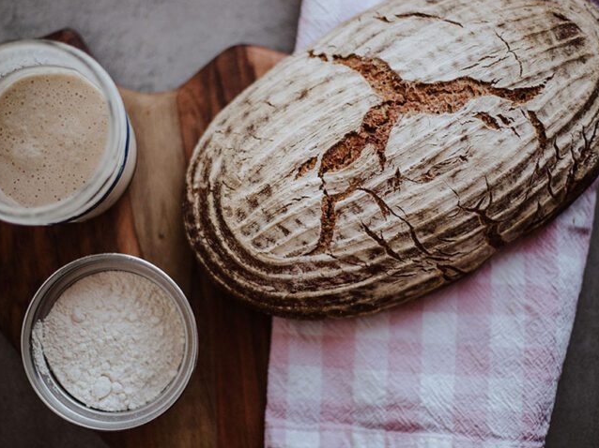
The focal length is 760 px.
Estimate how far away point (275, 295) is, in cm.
42.4
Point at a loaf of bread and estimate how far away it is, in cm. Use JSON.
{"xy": [407, 145], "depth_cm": 41.0}
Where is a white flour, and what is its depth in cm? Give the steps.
Pixel: (111, 340)
Edge pixels: (34, 340), (184, 340)
Size in pixels = 184 - 34 = 150 px
Actual size ~ 8.7 cm
Depth = focal length * actual size / size in pixels = 760 * 8.7 / 150 = 44.1 cm
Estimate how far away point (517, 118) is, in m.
0.415
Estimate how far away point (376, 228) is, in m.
0.412
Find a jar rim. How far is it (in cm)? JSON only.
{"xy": [79, 195], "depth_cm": 40.0}
